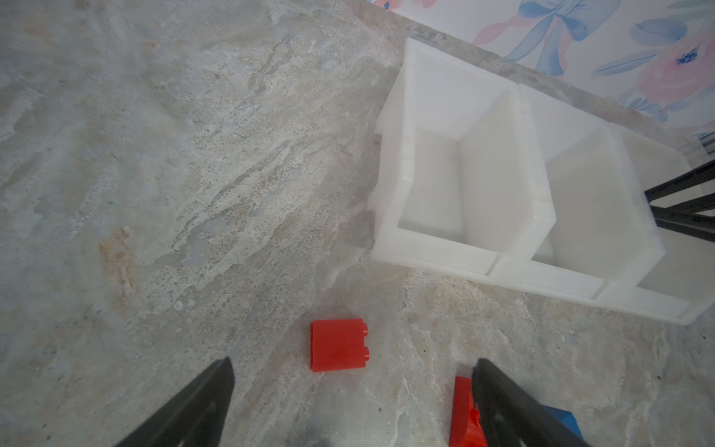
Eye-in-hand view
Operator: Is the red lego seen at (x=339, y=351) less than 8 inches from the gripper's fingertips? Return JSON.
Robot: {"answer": true}
